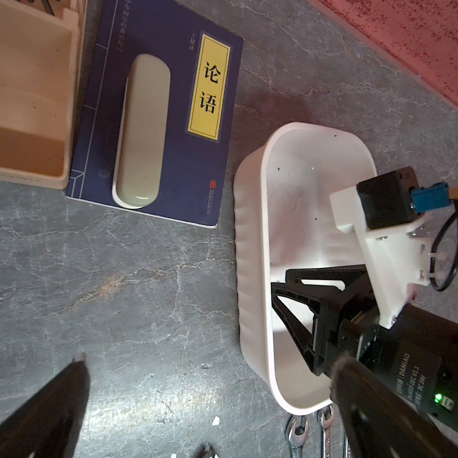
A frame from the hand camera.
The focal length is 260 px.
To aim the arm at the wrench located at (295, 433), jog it 10.1 centimeters to the right and 25.9 centimeters down.
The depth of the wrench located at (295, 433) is 31.0 centimeters.
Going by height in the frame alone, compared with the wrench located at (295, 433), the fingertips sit higher.
